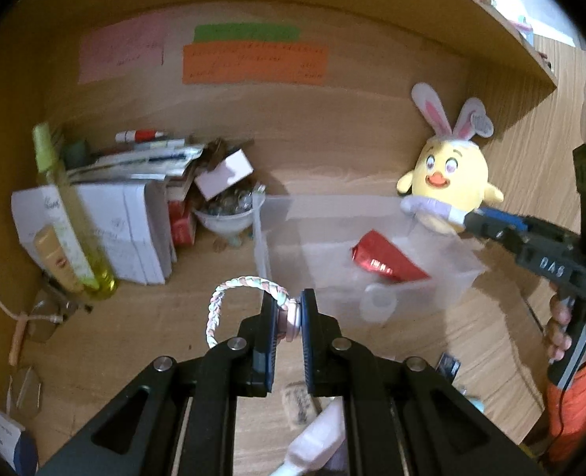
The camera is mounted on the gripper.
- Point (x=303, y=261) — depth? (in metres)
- 0.322 m.
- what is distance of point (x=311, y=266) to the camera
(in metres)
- 0.316 m.
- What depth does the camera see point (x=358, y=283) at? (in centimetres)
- 29.7 cm.
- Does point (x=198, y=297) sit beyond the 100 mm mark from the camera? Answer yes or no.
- Yes.
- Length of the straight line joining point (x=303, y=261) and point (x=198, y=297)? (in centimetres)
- 14.4 cm.
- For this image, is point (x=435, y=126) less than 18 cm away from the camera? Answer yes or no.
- No.
